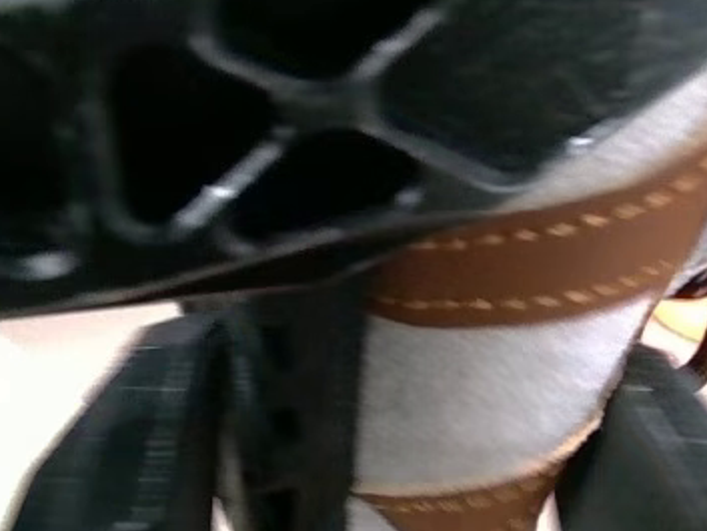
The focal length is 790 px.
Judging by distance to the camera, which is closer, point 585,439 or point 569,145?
point 569,145

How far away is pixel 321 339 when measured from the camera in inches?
2.65

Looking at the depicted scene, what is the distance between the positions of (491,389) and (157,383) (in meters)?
0.032

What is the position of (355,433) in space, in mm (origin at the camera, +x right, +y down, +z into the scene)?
(0, 16, 73)

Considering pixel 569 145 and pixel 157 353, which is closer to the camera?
pixel 569 145

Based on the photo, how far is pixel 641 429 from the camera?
70 millimetres

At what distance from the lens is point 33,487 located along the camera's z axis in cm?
6.3

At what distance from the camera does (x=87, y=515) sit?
0.197 ft

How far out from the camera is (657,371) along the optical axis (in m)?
0.078

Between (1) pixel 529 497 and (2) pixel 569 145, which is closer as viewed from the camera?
(2) pixel 569 145

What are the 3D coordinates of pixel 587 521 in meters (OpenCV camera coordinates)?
(0.023, 0.025, 0.076)

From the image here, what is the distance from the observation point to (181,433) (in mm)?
70

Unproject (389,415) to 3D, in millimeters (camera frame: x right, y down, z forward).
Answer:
(3, 14, 71)

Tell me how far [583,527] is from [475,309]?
1.12 inches

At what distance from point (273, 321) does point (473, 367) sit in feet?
0.058

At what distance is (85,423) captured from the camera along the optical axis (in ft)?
0.230

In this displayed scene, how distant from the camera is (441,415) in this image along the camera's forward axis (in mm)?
71

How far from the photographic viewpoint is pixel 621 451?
2.82 inches

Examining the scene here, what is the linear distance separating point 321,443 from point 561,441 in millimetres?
22

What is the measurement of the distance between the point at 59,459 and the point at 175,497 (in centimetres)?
1.1

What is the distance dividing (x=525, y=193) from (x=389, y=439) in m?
0.028
